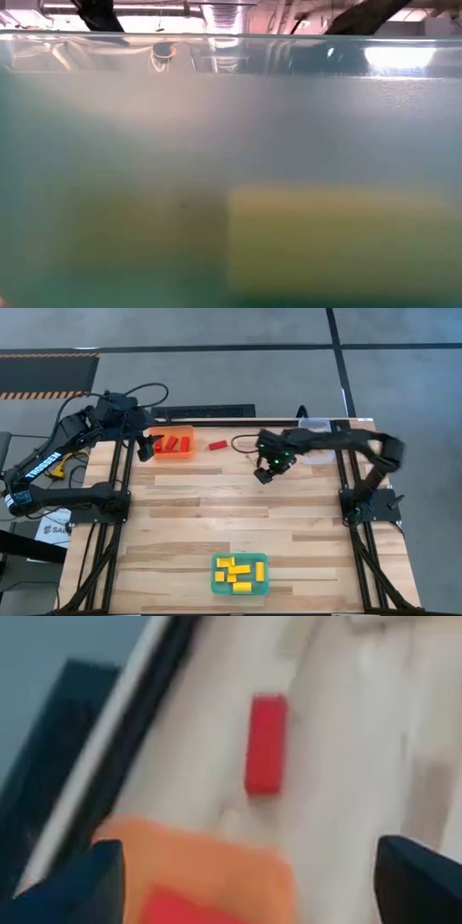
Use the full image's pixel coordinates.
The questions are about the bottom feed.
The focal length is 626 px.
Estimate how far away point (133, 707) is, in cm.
49.5
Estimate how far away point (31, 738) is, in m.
0.86
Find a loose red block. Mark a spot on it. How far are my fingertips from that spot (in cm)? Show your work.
Where the fingertips would meet: pixel (248, 868), depth ≈ 11.0 cm
Loose red block: pixel (266, 742), depth ≈ 44.6 cm
Ahead = object depth − fingertip depth = 44.6 − 11.0 = 33.6 cm
Right of the fingertips ≈ 4.4 cm
Down from the fingertips ≈ -3.1 cm
Total distance = √(ahead² + right² + down²) = √(33.6² + 4.4² + (-3.1)²) = 34.0 cm
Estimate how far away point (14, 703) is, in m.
1.65
